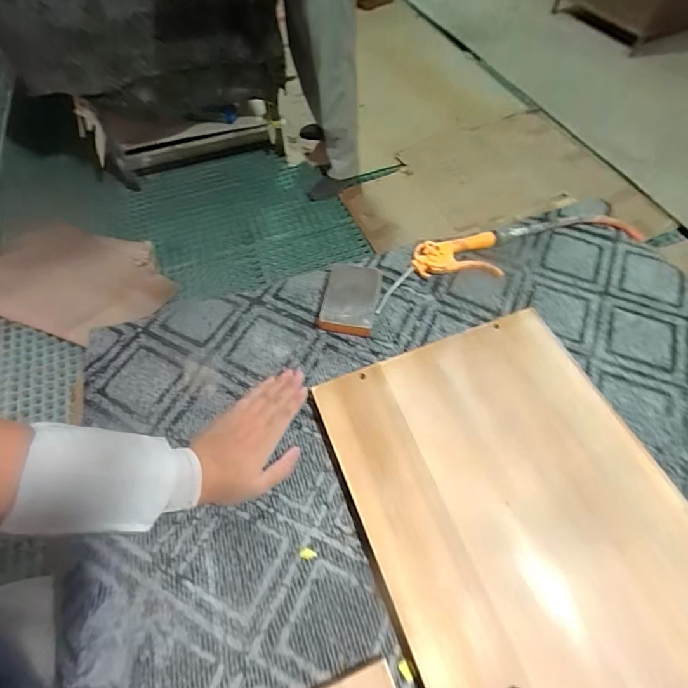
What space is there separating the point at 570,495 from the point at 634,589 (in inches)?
3.67

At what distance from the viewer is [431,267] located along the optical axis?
561 millimetres

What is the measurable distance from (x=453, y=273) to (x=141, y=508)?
1.605 ft

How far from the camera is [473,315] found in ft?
1.731

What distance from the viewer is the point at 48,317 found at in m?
1.649

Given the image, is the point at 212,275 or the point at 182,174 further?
the point at 182,174

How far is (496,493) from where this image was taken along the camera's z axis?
0.404 m

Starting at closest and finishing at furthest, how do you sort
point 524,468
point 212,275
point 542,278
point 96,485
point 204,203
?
1. point 96,485
2. point 524,468
3. point 542,278
4. point 212,275
5. point 204,203

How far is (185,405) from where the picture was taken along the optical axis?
474 millimetres

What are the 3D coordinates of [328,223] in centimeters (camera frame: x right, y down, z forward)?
(-7.5, -58.0, 180.5)

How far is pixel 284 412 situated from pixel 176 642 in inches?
9.17

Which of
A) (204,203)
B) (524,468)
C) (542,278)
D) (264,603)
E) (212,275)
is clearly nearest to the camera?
(264,603)

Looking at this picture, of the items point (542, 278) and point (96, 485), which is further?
point (542, 278)

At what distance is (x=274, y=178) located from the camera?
2.035 m

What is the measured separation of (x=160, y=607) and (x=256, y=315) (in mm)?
349

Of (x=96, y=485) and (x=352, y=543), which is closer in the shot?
(x=96, y=485)

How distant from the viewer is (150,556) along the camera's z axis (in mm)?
385

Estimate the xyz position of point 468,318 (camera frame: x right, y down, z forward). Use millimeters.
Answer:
(173, -35, 525)

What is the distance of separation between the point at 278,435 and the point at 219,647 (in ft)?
0.650

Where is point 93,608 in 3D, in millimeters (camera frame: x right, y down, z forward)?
(-236, 250, 355)

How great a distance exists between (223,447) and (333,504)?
0.445 ft

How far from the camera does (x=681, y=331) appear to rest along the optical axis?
0.507m

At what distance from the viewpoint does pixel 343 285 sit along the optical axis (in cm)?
52.8
